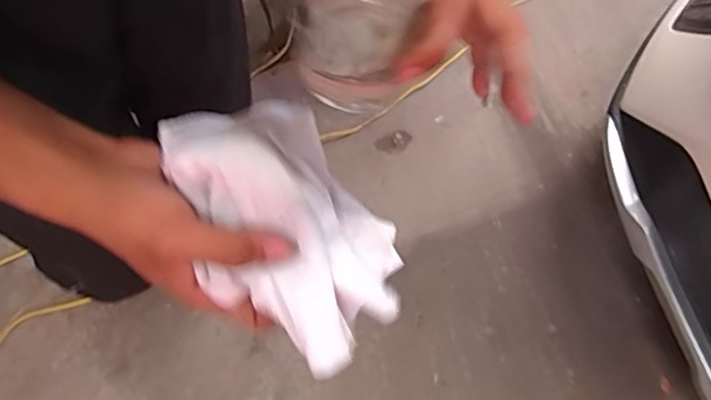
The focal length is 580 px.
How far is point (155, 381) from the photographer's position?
1044 mm

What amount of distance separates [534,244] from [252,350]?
606 mm

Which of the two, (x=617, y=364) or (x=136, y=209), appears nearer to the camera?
(x=136, y=209)

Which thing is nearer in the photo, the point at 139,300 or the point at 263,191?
the point at 263,191

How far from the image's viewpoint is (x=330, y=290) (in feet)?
1.003

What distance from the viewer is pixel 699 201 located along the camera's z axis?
838mm

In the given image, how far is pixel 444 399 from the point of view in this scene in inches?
42.86

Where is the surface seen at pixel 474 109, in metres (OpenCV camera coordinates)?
(0.260, -0.197, 1.261)

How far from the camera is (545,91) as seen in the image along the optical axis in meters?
1.311

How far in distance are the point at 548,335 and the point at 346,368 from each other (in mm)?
405

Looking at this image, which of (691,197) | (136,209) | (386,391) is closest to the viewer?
(136,209)

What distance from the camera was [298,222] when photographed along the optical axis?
0.994 ft

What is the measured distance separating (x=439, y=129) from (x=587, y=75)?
1.265ft

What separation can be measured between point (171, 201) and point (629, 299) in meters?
1.085

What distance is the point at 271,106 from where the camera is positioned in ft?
1.198

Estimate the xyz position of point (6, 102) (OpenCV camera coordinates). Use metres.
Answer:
(-0.192, -0.054, 0.317)

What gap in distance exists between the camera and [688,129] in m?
0.773

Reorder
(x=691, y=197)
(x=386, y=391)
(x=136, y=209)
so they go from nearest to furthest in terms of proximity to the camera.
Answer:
1. (x=136, y=209)
2. (x=691, y=197)
3. (x=386, y=391)

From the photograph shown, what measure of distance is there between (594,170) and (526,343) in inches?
16.00

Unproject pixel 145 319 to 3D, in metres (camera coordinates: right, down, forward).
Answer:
(-0.391, 0.222, 1.074)

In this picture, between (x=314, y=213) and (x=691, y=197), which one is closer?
(x=314, y=213)

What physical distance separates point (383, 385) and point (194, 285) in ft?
2.698

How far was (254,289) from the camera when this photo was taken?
0.311 meters
